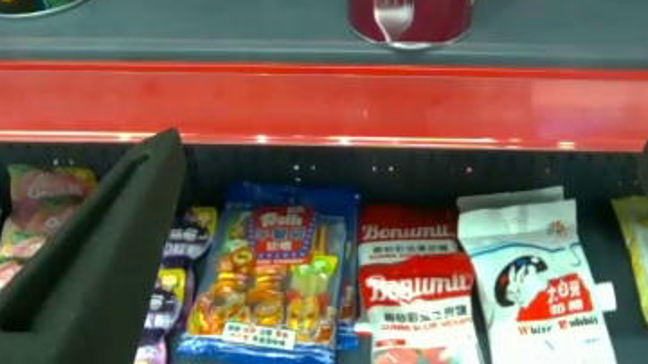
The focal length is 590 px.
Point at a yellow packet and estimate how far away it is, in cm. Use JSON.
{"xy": [634, 211], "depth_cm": 74.2}
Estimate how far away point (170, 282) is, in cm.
66.1
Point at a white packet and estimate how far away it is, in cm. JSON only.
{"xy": [555, 357], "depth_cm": 59.5}
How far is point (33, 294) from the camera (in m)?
0.080
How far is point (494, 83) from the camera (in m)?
0.276
